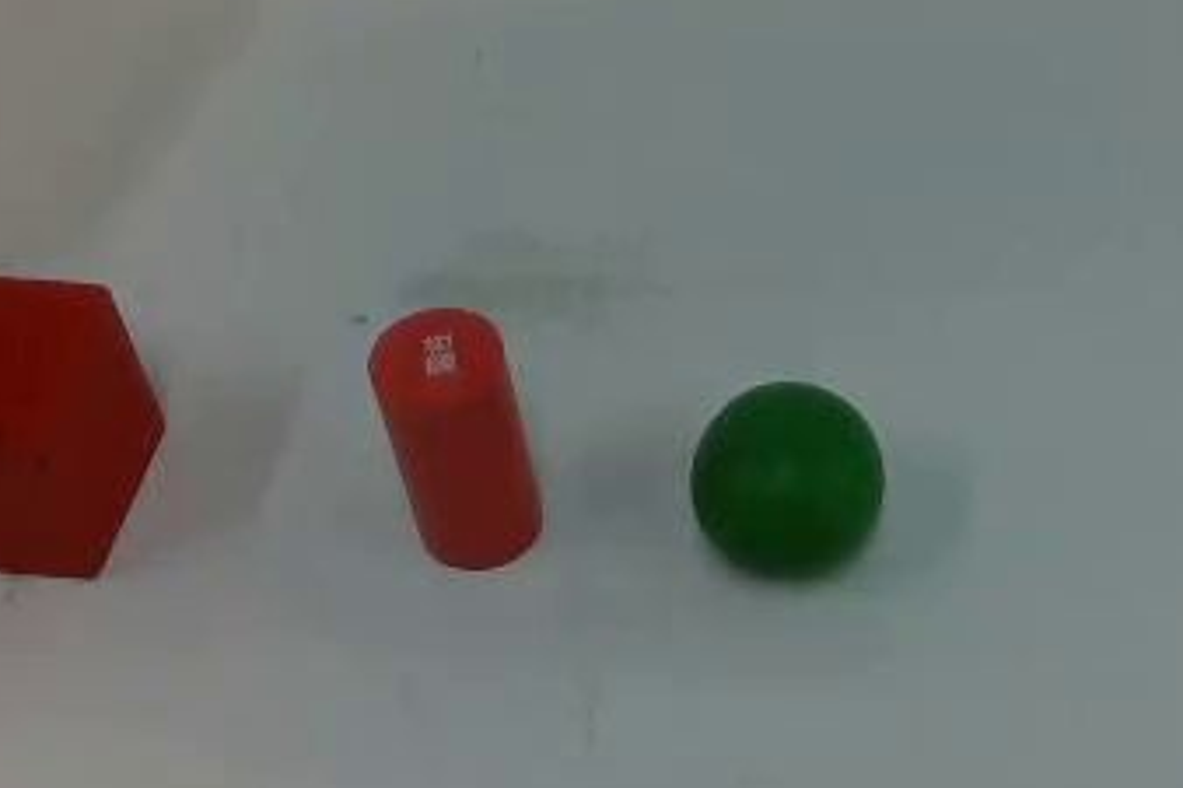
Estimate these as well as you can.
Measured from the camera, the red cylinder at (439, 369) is 44.7cm away.
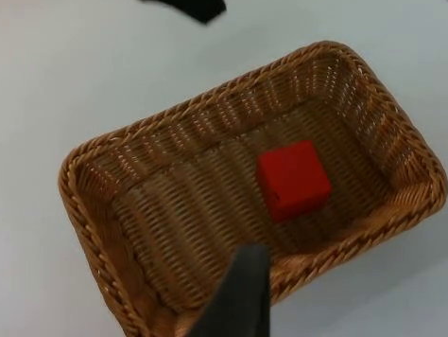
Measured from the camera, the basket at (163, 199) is 51.7cm away.
